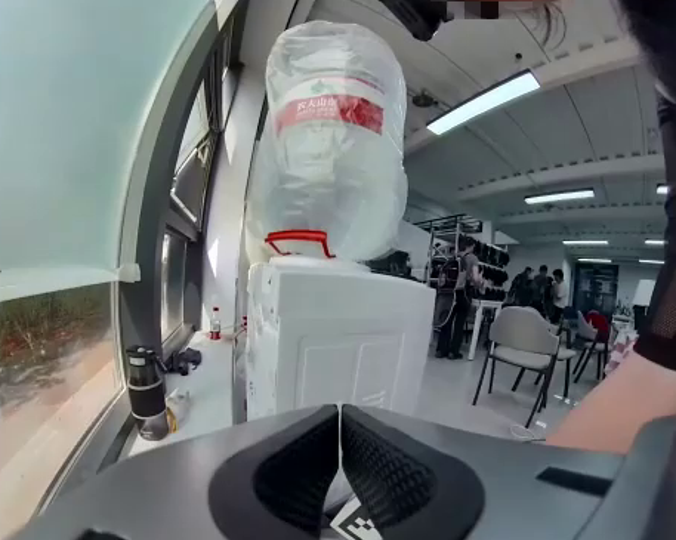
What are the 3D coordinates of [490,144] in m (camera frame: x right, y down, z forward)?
(1.947, -1.664, 2.412)

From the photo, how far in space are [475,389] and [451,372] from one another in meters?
0.389

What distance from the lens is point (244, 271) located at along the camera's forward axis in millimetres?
1543

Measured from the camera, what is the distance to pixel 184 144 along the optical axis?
1238mm

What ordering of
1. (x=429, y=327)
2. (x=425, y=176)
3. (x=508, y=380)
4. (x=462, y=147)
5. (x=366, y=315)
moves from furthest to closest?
(x=425, y=176), (x=462, y=147), (x=508, y=380), (x=429, y=327), (x=366, y=315)

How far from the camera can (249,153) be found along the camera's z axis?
1.568 m

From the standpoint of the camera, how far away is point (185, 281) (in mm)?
1349

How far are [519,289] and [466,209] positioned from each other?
6.376 ft

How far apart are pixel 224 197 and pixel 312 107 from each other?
4.707ft

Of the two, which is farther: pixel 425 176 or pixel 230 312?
pixel 425 176

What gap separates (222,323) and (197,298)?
0.250m

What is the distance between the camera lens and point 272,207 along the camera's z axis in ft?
1.135

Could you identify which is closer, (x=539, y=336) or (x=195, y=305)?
(x=539, y=336)

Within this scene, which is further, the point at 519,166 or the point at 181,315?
the point at 519,166

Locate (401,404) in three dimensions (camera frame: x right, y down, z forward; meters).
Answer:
(0.112, 0.232, 0.340)

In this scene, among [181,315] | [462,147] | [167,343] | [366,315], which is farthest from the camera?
[462,147]

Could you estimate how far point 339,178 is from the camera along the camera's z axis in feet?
1.020

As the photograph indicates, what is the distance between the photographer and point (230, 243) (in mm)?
1498

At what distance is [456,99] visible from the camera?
6.338ft

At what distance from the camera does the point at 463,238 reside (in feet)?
11.213

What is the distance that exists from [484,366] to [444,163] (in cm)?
292.8

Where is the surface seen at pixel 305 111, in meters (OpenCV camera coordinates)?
(-0.050, -0.251, 0.318)

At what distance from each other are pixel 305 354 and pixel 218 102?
5.186 feet
